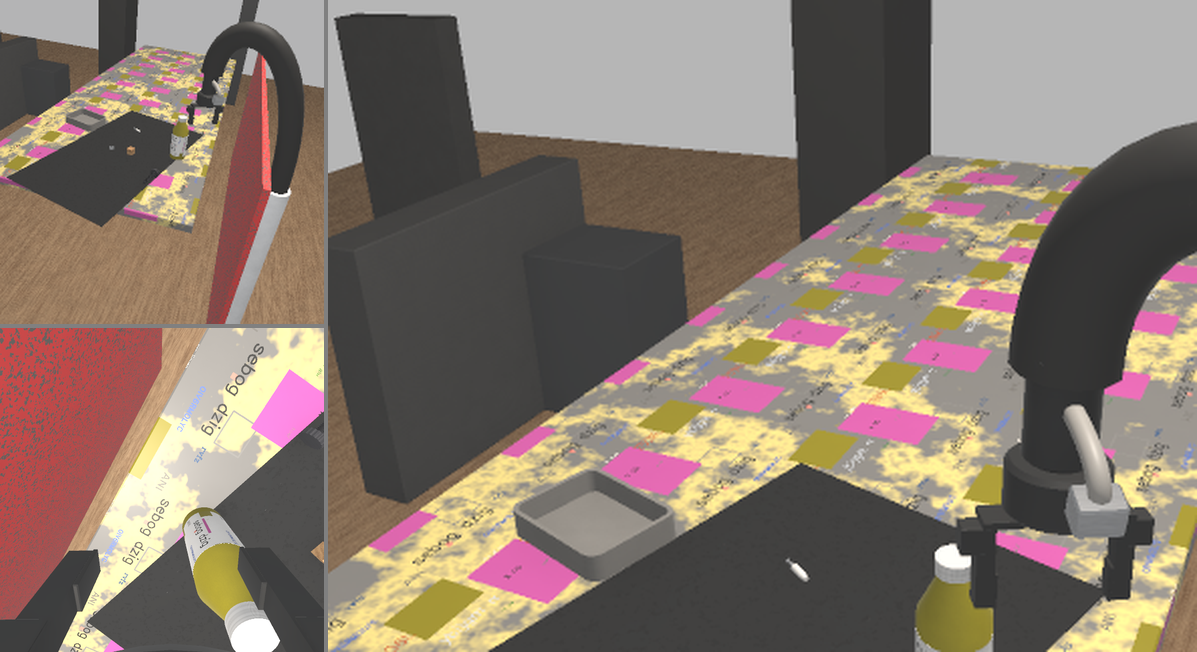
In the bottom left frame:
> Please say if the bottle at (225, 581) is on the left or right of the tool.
Right.
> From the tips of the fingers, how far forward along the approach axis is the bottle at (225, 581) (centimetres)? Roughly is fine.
Approx. 3 centimetres.
